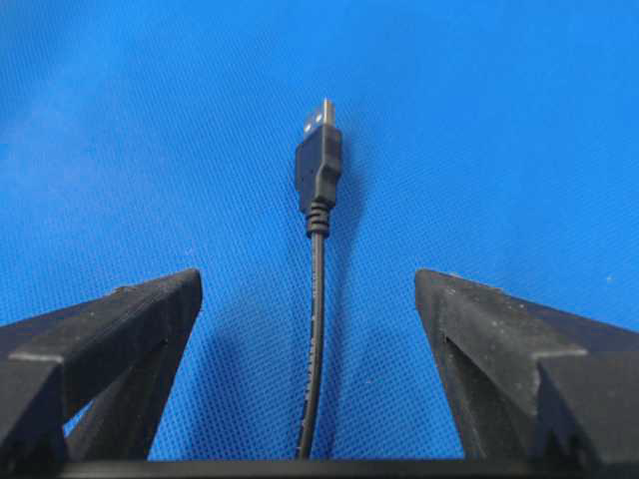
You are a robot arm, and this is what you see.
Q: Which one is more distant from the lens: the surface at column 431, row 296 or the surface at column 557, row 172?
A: the surface at column 557, row 172
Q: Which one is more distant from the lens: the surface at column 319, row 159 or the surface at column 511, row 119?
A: the surface at column 511, row 119
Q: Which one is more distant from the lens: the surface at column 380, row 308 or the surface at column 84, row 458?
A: the surface at column 380, row 308
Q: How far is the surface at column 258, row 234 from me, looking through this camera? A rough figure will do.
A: 19 centimeters
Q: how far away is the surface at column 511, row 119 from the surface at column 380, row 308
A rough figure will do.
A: 9 centimeters
